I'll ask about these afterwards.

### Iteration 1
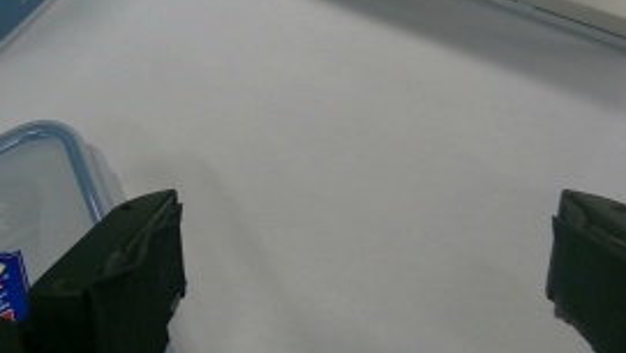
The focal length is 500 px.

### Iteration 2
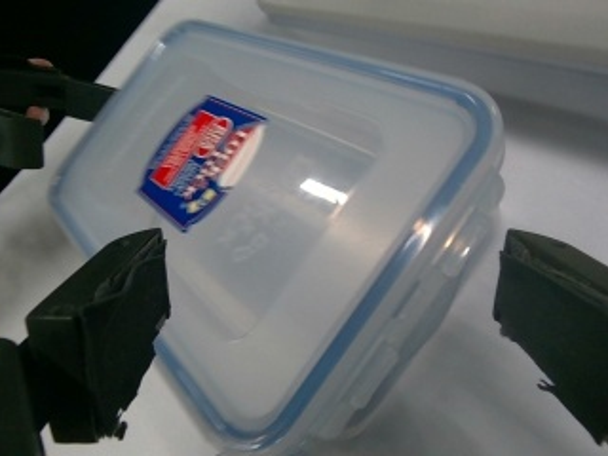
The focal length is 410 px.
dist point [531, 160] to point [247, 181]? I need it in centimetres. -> About 11.6 centimetres
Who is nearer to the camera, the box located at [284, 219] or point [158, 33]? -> The box located at [284, 219]
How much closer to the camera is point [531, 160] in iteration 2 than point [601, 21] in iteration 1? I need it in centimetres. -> 5.6 centimetres
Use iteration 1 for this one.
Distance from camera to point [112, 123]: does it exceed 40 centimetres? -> No
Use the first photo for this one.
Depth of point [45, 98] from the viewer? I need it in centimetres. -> About 25.7 centimetres
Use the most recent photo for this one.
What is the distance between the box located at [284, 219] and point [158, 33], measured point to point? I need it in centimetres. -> About 33.6 centimetres
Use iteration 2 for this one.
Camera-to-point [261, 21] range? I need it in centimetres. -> About 30.7 centimetres
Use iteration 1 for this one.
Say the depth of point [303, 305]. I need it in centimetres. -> About 18.8 centimetres
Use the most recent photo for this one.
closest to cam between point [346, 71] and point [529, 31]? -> Point [346, 71]
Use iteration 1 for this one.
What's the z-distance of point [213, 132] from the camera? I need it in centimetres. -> About 23.3 centimetres
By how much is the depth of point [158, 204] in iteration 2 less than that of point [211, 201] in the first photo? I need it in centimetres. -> 5.2 centimetres
